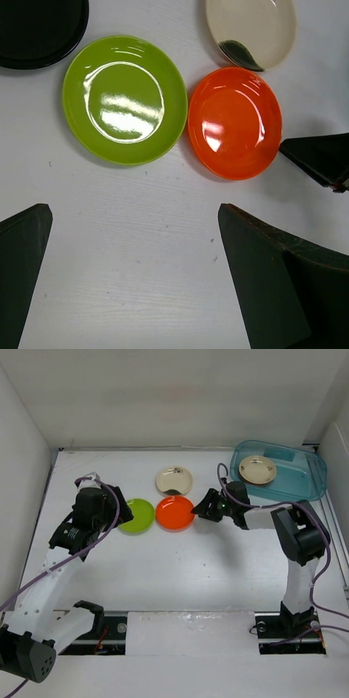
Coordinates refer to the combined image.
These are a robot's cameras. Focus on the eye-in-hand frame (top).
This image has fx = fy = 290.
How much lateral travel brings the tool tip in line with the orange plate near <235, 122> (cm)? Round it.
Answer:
Right: 13 cm
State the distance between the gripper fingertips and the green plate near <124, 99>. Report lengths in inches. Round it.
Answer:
9 in
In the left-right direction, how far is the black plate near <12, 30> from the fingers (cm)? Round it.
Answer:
Left: 13 cm
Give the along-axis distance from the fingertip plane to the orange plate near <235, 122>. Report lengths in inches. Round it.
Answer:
9 in
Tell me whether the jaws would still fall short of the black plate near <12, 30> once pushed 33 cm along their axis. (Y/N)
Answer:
N
